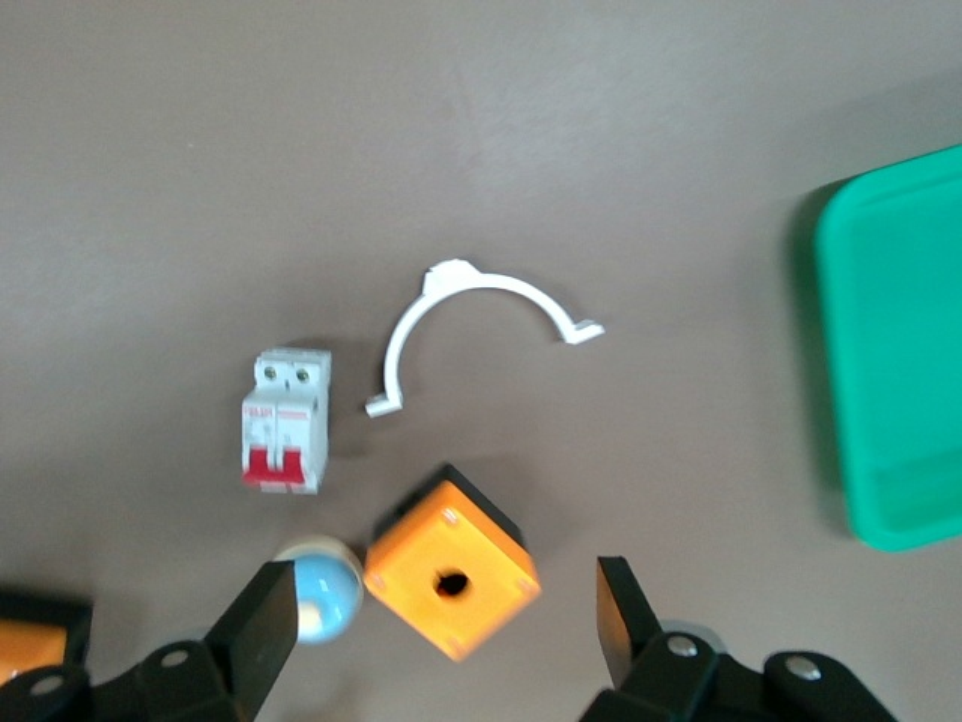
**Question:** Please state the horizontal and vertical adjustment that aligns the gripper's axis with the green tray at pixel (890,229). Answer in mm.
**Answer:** Shift 277mm to the right and 122mm up.

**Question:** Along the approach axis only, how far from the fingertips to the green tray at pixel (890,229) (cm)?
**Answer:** The green tray at pixel (890,229): 22cm.

